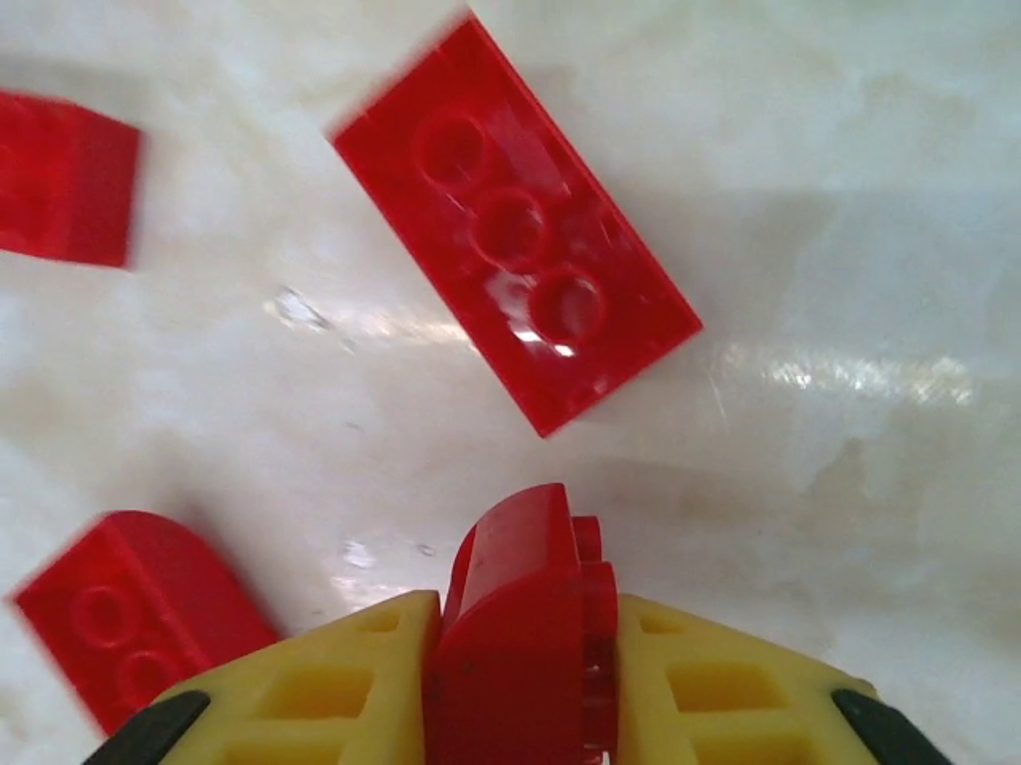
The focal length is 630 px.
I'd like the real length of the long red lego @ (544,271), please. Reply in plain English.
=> I'd say 2.4 inches.
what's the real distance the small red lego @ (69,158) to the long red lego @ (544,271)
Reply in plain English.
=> Around 3.9 inches.
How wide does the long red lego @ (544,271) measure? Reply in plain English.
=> Just about 1.2 inches.
